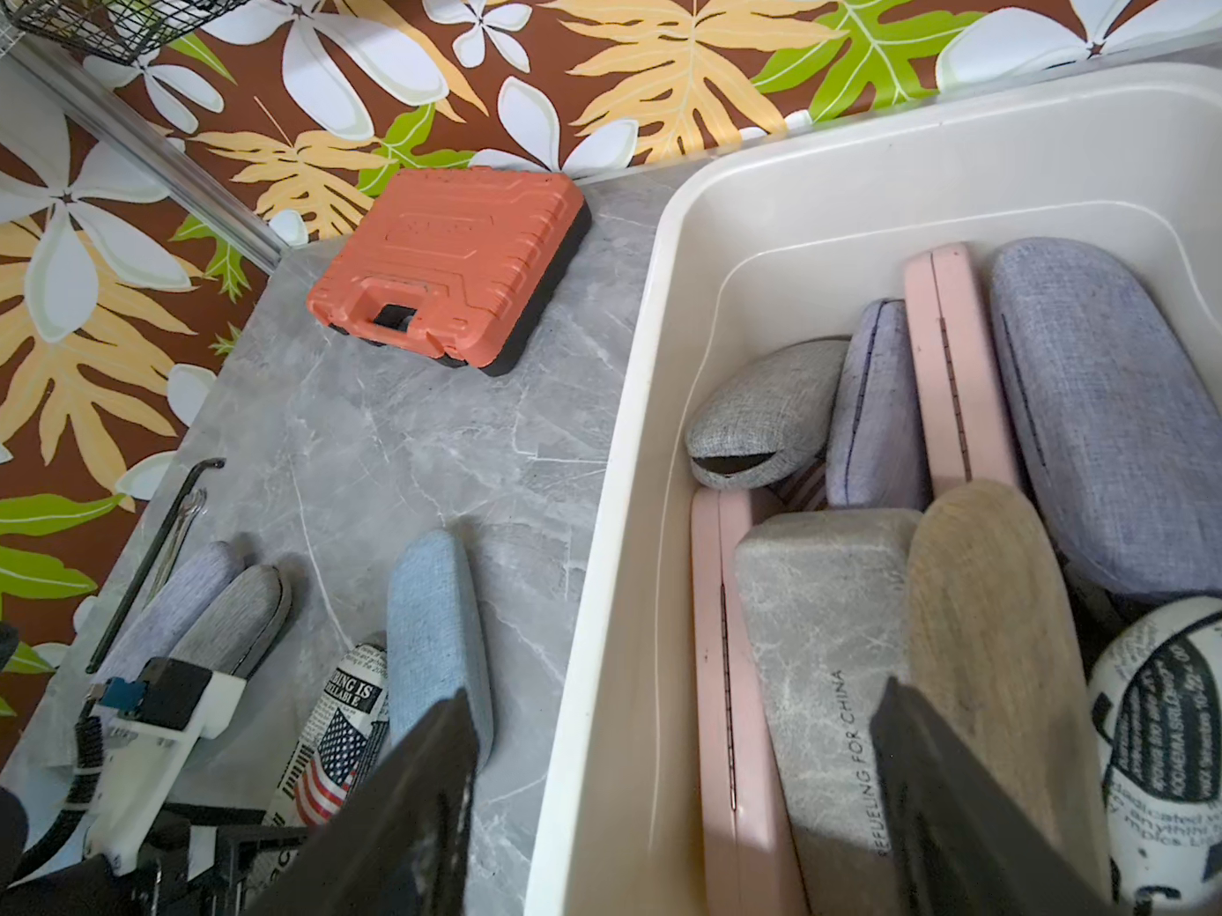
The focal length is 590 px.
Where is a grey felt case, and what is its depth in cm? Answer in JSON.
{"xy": [1132, 458], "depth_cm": 20.0}
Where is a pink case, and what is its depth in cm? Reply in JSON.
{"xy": [962, 407], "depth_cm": 24.3}
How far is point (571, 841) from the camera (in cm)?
17.5
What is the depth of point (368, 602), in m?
0.47
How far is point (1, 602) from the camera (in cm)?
58.6
